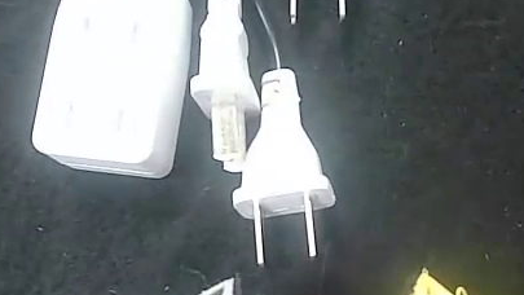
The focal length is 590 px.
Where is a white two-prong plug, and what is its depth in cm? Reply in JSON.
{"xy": [283, 179], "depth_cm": 13.9}
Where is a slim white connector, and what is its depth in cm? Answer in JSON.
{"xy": [224, 91], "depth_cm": 13.8}
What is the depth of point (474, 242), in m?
0.148
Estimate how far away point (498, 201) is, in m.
0.151
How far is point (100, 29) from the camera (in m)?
0.141
